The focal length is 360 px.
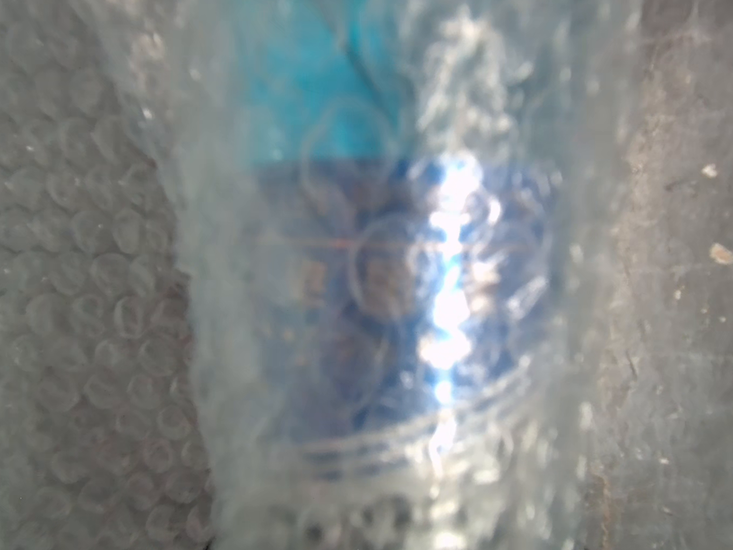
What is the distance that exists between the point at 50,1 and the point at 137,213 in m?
0.05

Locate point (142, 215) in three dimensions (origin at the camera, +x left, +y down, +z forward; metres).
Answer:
(0.057, -0.014, 0.099)

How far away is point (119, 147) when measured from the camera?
0.10m

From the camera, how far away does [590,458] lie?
0.296 ft

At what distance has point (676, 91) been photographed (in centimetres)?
8.0

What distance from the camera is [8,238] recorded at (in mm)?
102

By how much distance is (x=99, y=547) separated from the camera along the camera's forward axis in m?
0.11

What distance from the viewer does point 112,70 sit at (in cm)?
9.6

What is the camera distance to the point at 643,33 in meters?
0.08

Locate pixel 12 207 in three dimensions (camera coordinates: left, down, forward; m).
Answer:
(0.092, -0.016, 0.102)

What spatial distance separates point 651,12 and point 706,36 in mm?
14

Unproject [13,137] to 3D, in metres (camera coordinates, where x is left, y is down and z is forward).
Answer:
(0.088, -0.032, 0.099)

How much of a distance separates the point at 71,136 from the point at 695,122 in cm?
15.3

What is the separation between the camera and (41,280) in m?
0.10

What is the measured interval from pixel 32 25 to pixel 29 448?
105 mm

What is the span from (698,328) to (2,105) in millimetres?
183

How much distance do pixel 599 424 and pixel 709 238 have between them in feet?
0.17

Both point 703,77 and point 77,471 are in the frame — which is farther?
point 77,471

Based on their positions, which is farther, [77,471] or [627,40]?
[77,471]

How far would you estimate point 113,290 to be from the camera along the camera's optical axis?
101mm

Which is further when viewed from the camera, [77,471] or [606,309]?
[77,471]
